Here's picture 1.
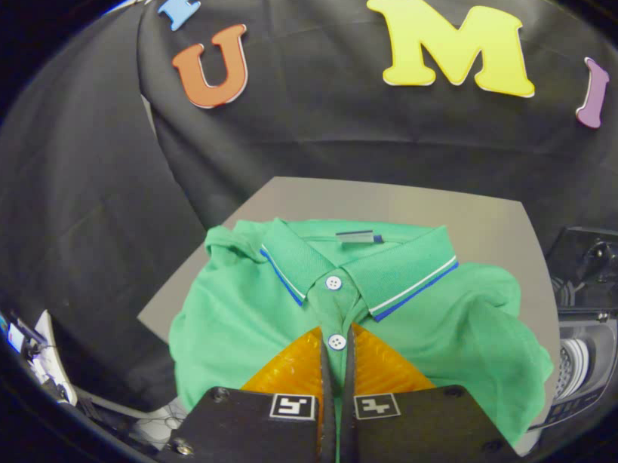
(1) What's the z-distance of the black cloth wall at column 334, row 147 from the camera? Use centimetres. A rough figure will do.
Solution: Looks like 60 cm.
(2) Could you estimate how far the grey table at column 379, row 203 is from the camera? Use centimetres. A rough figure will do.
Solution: Depth: 27 cm.
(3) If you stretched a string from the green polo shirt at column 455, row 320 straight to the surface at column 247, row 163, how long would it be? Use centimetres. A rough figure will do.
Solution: approx 75 cm
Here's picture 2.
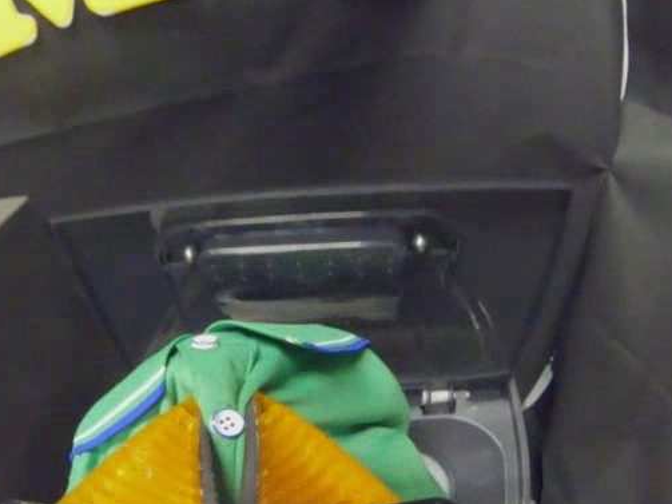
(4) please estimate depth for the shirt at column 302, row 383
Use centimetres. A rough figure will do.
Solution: It's about 15 cm away.
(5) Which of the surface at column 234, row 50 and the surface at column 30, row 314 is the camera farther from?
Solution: The surface at column 234, row 50 is farther.
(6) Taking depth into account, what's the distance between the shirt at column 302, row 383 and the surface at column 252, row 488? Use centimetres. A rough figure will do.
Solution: About 6 cm.
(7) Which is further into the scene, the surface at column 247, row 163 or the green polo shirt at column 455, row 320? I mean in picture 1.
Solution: Looks like the surface at column 247, row 163.
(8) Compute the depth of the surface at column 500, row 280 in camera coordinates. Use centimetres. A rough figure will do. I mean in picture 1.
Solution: It's about 13 cm away.
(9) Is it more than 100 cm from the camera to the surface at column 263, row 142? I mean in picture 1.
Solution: nope
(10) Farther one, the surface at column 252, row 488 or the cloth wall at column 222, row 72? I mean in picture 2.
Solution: That's the cloth wall at column 222, row 72.
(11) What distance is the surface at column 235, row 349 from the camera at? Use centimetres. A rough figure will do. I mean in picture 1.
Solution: Around 13 cm.
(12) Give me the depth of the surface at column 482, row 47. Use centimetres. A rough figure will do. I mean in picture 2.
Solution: Depth: 53 cm.
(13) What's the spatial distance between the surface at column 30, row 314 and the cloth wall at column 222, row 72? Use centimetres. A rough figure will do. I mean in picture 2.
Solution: Looks like 45 cm.
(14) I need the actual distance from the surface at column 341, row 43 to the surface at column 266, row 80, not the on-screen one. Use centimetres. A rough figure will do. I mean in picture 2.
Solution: It's about 13 cm.
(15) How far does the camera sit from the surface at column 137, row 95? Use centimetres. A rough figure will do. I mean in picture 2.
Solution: About 54 cm.
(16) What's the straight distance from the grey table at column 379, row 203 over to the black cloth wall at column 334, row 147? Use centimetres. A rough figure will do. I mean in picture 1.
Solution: That's roughly 40 cm.
